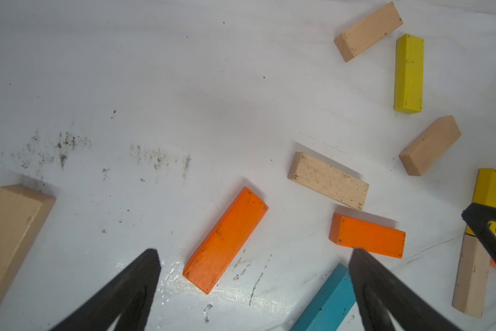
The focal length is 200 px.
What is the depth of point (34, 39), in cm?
16.6
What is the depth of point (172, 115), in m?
0.189
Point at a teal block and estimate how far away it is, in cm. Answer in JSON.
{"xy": [322, 316], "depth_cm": 19.8}
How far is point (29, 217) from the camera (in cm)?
14.7
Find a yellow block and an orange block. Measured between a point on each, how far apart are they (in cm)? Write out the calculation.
Yellow block: pixel (410, 43), depth ≈ 24.7 cm
Orange block: pixel (209, 262), depth ≈ 17.6 cm
Gap in the image plane ≈ 31.5 cm
Depth gap = 24.7 - 17.6 = 7.1 cm
Straight-line distance = √(gap in the image plane² + depth gap²) = √(31.5² + 7.1²) = 32.3 cm
